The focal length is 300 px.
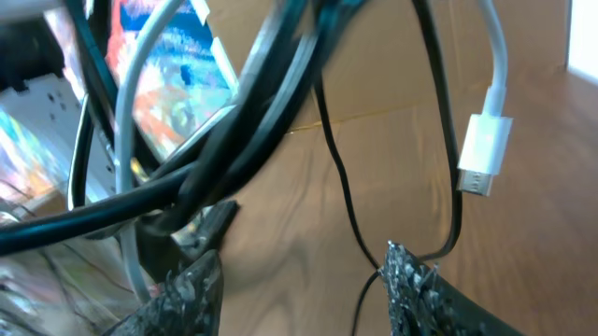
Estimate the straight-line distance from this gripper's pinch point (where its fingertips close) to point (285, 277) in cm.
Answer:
37.9

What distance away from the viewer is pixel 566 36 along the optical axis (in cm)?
66.6

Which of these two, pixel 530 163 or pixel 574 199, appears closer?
pixel 574 199

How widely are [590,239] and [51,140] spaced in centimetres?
63.6

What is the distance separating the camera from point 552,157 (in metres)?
0.465

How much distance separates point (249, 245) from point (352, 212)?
0.195 meters

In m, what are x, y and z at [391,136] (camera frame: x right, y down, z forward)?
(0.222, -0.070, 0.703)

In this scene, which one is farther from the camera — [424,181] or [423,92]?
[423,92]

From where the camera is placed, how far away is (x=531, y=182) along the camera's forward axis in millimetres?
438

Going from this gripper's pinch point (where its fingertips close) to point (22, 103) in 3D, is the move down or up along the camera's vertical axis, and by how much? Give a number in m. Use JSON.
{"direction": "up", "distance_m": 0.107}

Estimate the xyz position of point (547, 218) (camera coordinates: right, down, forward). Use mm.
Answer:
(316, 66, 378)

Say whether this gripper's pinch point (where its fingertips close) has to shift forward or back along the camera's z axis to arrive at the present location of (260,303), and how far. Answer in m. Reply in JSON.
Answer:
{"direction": "forward", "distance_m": 0.330}

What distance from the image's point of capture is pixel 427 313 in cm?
6.8

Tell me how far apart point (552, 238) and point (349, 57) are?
0.598 metres

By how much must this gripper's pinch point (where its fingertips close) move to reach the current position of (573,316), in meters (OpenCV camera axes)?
(0.259, 0.106, 0.187)

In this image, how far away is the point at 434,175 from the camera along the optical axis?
0.532 meters

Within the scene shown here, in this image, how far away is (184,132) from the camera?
1.065m

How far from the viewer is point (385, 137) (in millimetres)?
710

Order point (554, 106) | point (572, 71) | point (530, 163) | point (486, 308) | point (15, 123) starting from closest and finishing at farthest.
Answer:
point (486, 308) → point (15, 123) → point (530, 163) → point (554, 106) → point (572, 71)

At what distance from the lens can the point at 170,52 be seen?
915 millimetres

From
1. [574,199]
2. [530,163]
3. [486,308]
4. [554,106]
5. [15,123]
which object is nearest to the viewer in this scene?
[486,308]

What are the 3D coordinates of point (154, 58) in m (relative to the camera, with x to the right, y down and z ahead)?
(-0.440, -0.337, 0.937)

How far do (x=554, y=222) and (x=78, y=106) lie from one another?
2.027ft

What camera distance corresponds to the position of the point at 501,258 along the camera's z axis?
0.355 meters

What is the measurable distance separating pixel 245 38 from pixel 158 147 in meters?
0.551

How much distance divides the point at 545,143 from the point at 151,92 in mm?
1052

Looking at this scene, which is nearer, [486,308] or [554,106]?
[486,308]
